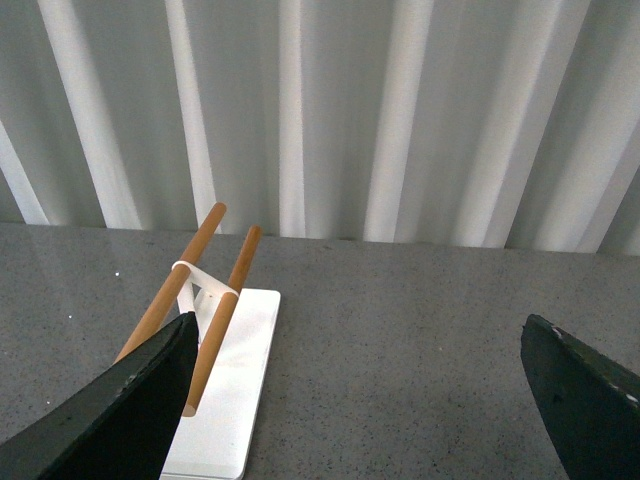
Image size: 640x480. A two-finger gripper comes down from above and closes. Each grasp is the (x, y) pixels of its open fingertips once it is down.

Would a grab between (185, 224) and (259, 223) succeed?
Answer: No

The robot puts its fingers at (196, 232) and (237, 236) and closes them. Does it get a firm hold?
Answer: No

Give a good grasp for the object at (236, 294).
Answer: [[170, 266], [228, 277]]

